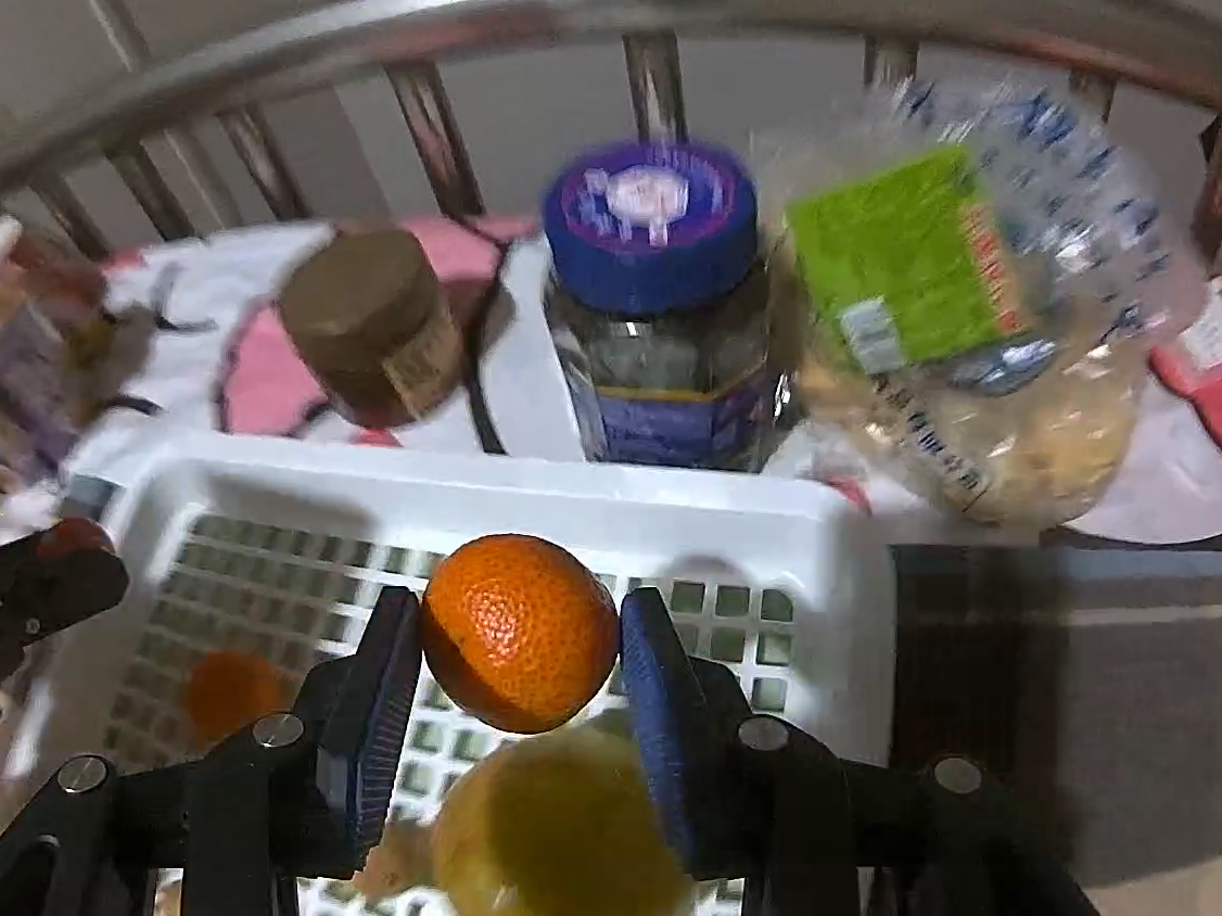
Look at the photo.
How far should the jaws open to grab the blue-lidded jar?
6.7 cm.
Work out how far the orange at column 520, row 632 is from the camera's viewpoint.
10.9 cm.
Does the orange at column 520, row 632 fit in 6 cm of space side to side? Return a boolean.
True
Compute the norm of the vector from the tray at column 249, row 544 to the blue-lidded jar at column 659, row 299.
20.3 cm.
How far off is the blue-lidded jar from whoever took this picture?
17.4 cm.
